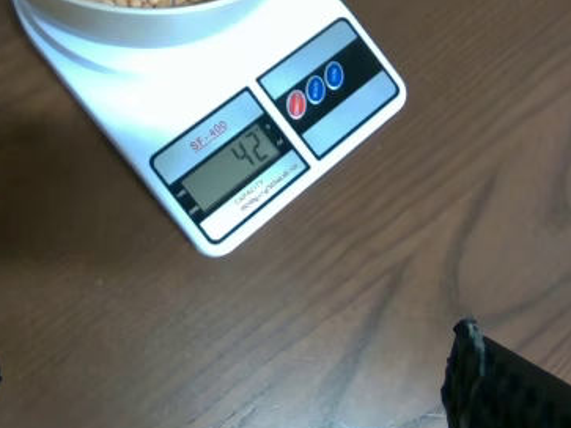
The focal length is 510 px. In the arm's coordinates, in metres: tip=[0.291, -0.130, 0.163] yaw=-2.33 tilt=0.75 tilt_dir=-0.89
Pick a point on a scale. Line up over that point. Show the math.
Scale: at (252, 156)
Going straight down, the gripper lands at: (180, 340)
Offset right in the image ≈ 0.034 m
Offset up in the image ≈ 0.094 m
Image right, in the arm's axes = (cos(yaw), sin(yaw)) = (cos(-2.33), sin(-2.33)) = (-0.688, -0.725)
Image up, in the arm's axes = (-sin(yaw), cos(yaw)) = (0.725, -0.688)
Move = offset right × image right + offset up × image up = 0.034 × (-0.688, -0.725) + 0.094 × (0.725, -0.688) = (0.045, -0.089) m
New position = tip + move = (0.291, -0.130) + (0.045, -0.089) = (0.336, -0.219) m
Length of the move = √(0.045² + (-0.089)²) = 0.100 m
Already lined up (within 0.02 m)? 0.100 ≥ 0.02, so no
